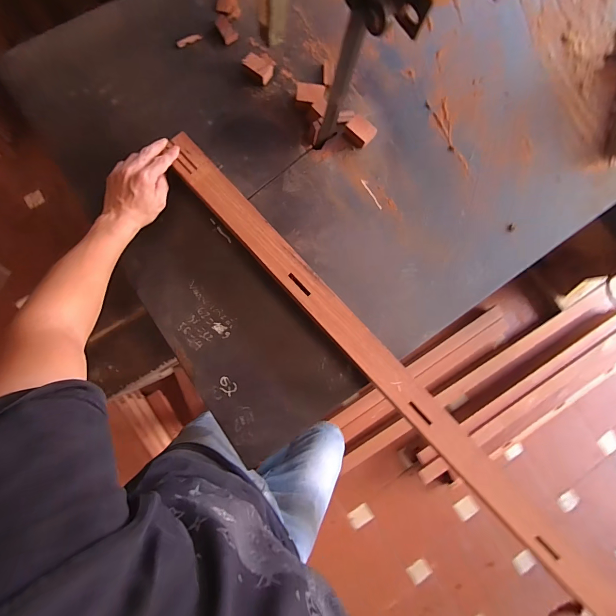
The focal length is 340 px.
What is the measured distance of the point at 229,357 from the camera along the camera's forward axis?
581mm

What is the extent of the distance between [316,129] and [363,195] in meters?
0.146

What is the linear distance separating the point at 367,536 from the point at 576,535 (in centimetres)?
87.8

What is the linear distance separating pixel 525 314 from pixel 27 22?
2.284 m

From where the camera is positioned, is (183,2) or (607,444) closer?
(183,2)

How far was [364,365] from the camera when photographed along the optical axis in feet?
1.820

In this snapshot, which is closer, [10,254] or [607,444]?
[10,254]

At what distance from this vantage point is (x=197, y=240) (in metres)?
0.586

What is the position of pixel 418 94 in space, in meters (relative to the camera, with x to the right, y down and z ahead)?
(0.218, -0.425, 0.648)

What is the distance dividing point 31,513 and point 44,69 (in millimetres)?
750

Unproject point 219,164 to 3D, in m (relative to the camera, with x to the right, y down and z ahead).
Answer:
(-0.162, -0.264, 0.589)

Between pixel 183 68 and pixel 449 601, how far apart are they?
191.9 centimetres

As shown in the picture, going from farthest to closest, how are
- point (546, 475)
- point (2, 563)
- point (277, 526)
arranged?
point (546, 475) > point (277, 526) > point (2, 563)

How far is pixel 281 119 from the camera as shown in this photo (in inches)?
23.96

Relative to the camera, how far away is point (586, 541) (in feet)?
4.994

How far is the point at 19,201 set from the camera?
4.251 feet

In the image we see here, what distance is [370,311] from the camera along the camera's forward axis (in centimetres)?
64.3

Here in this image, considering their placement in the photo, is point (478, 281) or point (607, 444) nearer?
point (478, 281)

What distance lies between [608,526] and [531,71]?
6.088ft

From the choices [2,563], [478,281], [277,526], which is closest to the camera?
[2,563]

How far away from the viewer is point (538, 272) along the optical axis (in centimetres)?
152.8

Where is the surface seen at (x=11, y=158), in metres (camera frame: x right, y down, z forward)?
(-1.197, -0.607, 1.263)

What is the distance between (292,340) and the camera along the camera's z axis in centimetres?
59.4
